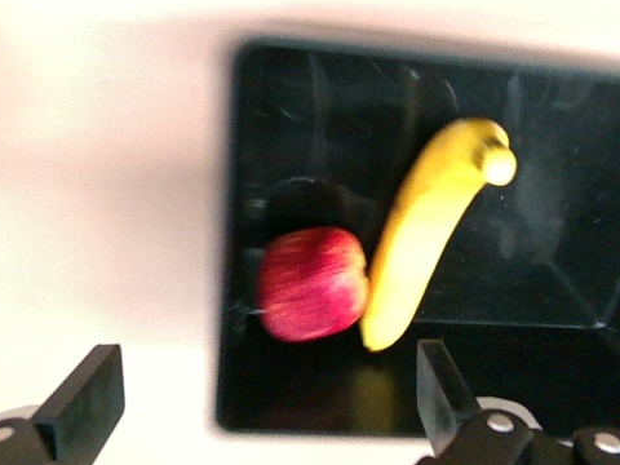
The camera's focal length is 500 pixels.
As far as I can tell, the apple near <314, 268> is 31 cm from the camera.
The apple near <314, 268> lies to the gripper's right.
